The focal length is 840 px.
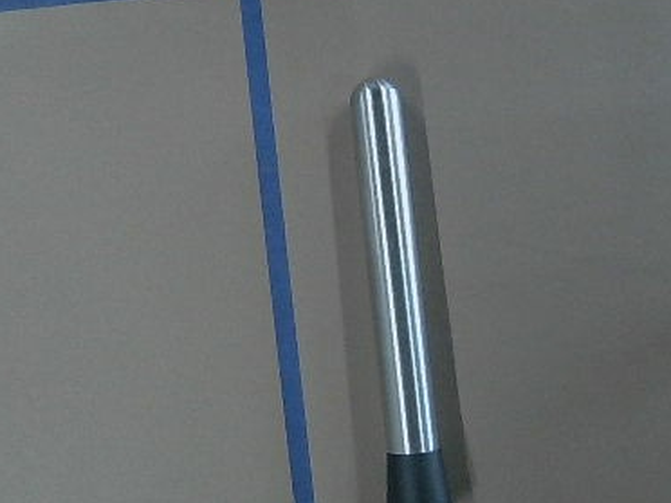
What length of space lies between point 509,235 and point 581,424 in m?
0.097

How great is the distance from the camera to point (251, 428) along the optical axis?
0.396 m

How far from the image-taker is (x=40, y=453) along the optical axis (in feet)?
1.294

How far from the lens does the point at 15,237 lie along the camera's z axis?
1.314ft

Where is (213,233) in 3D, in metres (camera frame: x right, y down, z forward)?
(-0.058, -0.009, 0.402)

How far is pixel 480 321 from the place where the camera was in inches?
15.81

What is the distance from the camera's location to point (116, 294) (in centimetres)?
39.9

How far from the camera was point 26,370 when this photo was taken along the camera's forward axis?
0.397 metres

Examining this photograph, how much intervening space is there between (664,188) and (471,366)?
0.126 meters

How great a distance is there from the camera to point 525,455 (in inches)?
15.66

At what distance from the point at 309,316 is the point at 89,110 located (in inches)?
5.67

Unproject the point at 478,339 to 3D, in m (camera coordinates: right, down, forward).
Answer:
(0.069, 0.042, 0.401)

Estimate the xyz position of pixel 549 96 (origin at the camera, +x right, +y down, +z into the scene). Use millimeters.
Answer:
(103, -74, 409)

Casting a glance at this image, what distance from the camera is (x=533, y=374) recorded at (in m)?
0.400

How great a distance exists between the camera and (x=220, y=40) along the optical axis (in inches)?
16.05

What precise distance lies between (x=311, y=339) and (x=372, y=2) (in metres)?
0.164

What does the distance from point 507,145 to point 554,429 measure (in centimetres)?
13.9

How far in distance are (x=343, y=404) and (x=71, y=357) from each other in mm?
132
